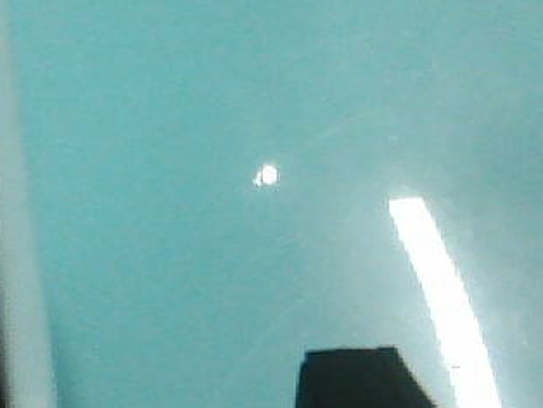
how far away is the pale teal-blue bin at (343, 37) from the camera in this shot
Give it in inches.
About 8.5 in
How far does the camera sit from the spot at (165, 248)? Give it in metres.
About 0.191 m
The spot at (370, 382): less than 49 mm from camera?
Nope
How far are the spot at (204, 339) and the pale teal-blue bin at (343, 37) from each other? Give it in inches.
About 3.3 in
